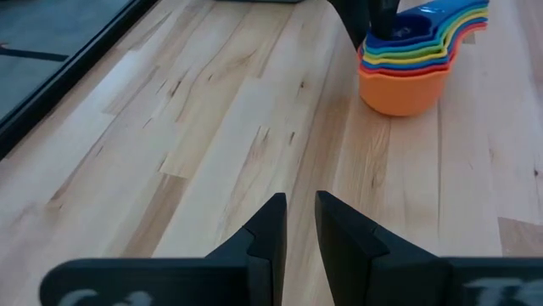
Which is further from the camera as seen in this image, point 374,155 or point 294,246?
point 374,155

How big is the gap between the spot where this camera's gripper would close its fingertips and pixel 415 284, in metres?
0.068

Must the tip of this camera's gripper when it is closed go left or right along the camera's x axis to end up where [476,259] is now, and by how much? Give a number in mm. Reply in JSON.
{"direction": "right", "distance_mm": 16}

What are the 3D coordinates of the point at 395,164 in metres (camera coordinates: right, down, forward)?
(0.113, 0.008, 0.254)

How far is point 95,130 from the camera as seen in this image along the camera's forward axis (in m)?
0.317

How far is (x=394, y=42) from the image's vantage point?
244 millimetres

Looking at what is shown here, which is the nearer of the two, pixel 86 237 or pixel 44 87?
pixel 86 237

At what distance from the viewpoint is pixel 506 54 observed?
1.047 ft

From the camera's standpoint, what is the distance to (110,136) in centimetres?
30.9

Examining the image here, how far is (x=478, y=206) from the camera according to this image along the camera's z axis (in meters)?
0.223

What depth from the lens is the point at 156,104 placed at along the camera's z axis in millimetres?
334

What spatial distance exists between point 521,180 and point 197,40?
417 millimetres

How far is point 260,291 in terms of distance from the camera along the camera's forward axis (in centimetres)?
4.4

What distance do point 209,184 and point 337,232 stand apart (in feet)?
0.657

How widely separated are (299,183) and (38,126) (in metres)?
0.324

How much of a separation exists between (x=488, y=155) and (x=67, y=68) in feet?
1.649

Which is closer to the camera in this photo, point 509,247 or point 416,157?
point 509,247

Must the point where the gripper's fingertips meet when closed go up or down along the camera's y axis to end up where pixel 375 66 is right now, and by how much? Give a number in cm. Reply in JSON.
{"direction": "up", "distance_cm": 10.1}

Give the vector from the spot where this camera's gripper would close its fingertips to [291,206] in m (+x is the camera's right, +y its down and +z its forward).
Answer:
(0.005, 0.025, 0.131)

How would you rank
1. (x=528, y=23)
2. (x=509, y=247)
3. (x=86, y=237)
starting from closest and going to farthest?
(x=509, y=247), (x=86, y=237), (x=528, y=23)

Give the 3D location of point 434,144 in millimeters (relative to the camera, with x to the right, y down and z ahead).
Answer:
(154, -11, 262)

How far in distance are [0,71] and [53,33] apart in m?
0.556

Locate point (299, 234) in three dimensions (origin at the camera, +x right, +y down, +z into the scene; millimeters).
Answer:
(21, 64, 226)

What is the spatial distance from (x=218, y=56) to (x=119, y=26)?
0.185 meters

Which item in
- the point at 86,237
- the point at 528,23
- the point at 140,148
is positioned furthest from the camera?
the point at 528,23

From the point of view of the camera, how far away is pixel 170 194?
10.20 inches

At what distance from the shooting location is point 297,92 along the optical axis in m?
0.323
